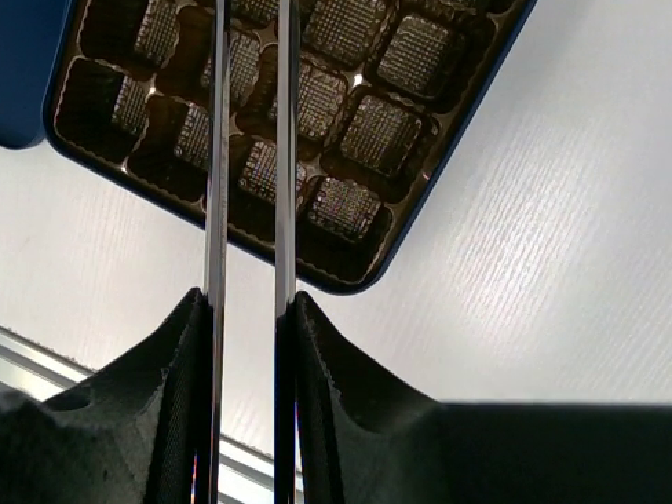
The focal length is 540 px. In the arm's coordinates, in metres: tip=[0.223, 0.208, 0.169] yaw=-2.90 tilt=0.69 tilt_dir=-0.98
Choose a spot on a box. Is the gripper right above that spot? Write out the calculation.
Box: pixel (375, 132)
Spot straight below the gripper: (329, 206)
Gap right in the picture ≈ 0.022 m
Gap up in the picture ≈ 0.040 m
Picture right, in the arm's axes = (cos(yaw), sin(yaw)) = (cos(-2.90), sin(-2.90)) = (-0.971, -0.239)
Picture up, in the arm's axes = (-sin(yaw), cos(yaw)) = (0.239, -0.971)
Move = gap right · picture right + gap up · picture up = 0.022 · (-0.971, -0.239) + 0.040 · (0.239, -0.971) = (-0.012, -0.044) m
New position = tip + move = (0.223, 0.208) + (-0.012, -0.044) = (0.211, 0.164) m
Length of the move = √((-0.012)² + (-0.044)²) = 0.046 m
Lined up (within 0.02 m)? 0.046 ≥ 0.02, so no
